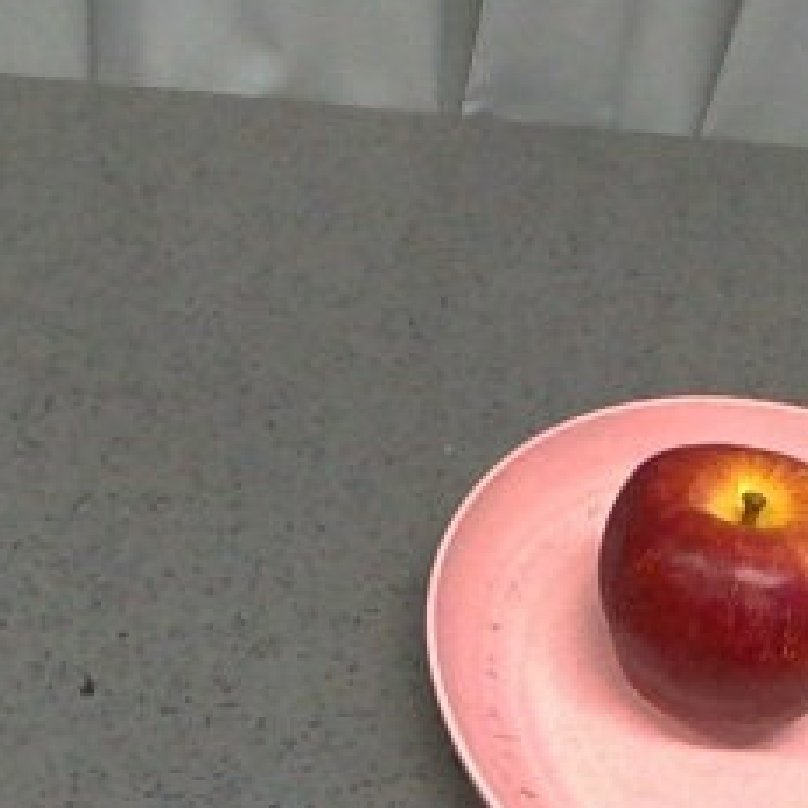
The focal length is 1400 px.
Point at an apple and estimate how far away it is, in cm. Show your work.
Position in the image: (732, 554)
Edge pixels: (736, 445), (736, 736)
Apparent size = 736 - 445 = 291 px
Real size: about 8.3 cm
Distance from the camera = focal length * real size / apparent size = 1400 * 8.3 / 291 = 39.9 cm
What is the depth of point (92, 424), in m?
0.529
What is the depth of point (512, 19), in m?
0.713
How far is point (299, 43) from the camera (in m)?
0.739
